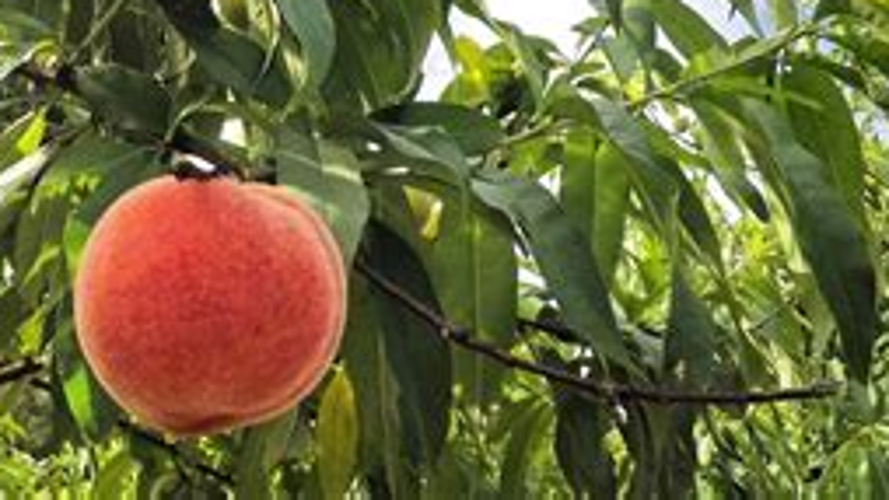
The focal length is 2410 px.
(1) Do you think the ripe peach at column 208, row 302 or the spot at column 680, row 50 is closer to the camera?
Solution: the ripe peach at column 208, row 302
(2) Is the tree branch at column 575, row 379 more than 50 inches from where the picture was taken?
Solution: no
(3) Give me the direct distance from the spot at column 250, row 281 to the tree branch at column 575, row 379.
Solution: 5.9 inches
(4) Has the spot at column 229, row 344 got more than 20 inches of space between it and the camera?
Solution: yes
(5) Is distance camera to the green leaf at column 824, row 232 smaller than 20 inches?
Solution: no
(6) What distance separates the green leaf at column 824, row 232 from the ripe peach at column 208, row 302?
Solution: 9.5 inches
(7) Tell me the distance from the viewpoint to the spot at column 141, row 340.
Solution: 29.1 inches
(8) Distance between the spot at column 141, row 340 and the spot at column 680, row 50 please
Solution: 12.7 inches
